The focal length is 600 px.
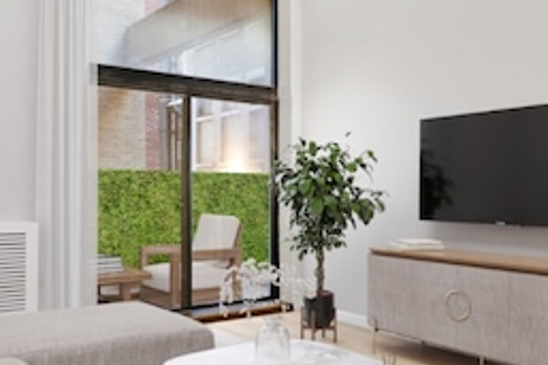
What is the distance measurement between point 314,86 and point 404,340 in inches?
92.2

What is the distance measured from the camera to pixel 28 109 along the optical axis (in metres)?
4.54

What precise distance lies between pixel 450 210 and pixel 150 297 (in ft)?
8.77

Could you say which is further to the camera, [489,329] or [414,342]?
[414,342]

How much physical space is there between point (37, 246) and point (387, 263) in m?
2.30

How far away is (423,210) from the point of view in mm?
4006

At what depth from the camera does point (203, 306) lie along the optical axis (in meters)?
5.26

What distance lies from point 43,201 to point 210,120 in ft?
4.79

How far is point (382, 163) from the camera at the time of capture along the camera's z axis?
178 inches

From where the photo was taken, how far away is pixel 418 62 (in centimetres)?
420

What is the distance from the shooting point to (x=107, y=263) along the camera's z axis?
4.94 m

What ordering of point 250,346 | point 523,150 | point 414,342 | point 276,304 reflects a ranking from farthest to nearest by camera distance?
1. point 276,304
2. point 414,342
3. point 523,150
4. point 250,346

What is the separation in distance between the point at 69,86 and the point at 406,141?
234cm

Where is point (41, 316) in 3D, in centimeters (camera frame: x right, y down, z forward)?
(-111, 68, 334)

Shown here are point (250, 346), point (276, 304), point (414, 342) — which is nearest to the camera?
point (250, 346)

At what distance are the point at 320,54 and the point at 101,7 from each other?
5.60ft

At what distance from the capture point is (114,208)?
497 centimetres

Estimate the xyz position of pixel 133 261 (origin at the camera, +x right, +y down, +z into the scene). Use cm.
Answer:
(-103, 62, 505)

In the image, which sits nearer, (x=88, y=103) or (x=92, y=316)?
(x=92, y=316)

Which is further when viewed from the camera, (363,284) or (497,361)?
(363,284)

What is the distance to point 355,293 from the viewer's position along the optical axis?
4783 millimetres

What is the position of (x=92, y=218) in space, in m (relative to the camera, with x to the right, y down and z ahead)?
(-1.18, 0.26, 4.53)

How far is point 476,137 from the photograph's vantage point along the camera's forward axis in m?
3.61
